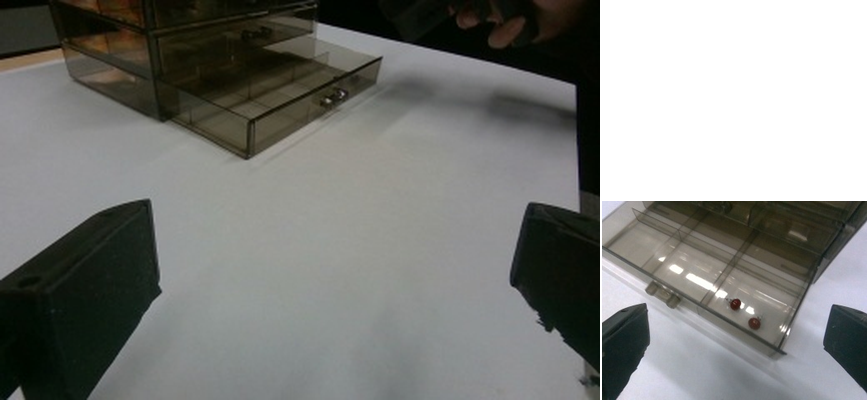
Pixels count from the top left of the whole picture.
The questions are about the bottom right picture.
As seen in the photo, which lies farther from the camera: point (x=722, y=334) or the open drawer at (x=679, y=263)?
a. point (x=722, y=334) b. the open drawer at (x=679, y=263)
b
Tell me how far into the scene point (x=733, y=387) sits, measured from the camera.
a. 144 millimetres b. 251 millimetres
a
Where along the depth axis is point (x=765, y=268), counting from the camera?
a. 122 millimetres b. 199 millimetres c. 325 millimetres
b
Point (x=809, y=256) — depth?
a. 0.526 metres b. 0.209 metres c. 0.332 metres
b
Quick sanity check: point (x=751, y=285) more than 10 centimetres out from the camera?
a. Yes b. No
a
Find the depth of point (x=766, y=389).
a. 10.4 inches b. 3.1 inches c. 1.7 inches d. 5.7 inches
d
